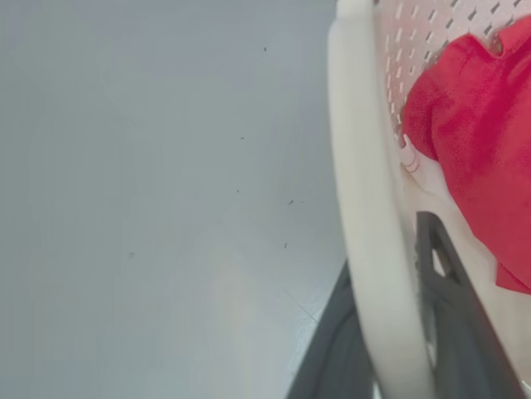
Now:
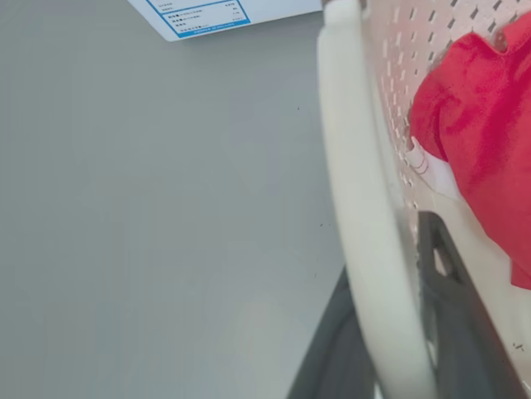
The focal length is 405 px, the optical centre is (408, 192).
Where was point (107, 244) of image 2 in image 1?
[143, 229]
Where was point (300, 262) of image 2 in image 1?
[326, 254]
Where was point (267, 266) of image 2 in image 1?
[295, 257]
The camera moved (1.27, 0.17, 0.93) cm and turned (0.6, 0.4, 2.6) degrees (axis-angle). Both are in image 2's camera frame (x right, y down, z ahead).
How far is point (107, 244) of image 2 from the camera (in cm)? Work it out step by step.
Same point in image 1: (143, 229)
Lens distortion: too large to triangulate
Estimated depth: about 21.6 cm
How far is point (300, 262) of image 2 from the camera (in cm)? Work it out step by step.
Same point in image 1: (326, 254)
Lens distortion: small
Corrected for the turn = (326, 254) rotated by (-0.6, -0.4, -2.6) degrees = (326, 262)
Parallax in x = 326 - 300 = 26 px
Pixels from centre = 326 - 408 = -82 px
Depth = (focal length * move right - pixels from centre * move ahead) / parallax = (405 * 1.27 - (-82) * 0.93) / 26 = (514.35 - (-76.26)) / 26 = 590.61 / 26 = 22.7 cm
